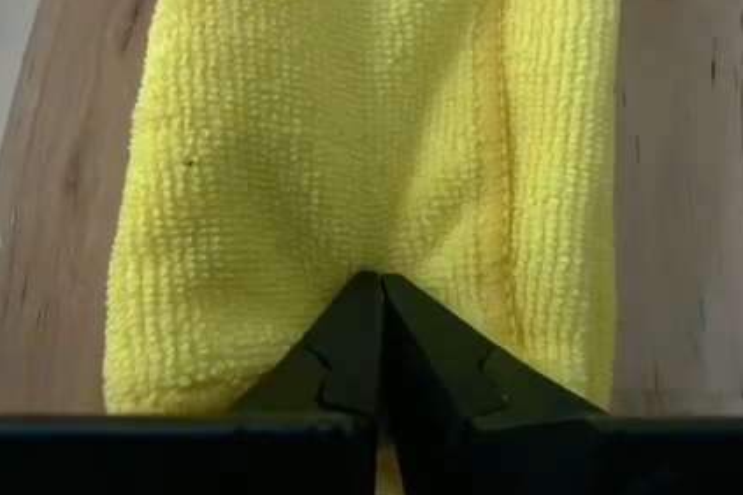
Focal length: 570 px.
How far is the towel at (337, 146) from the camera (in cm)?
10.2
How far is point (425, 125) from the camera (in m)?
0.113
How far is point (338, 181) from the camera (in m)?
0.102
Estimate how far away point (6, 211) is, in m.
0.123
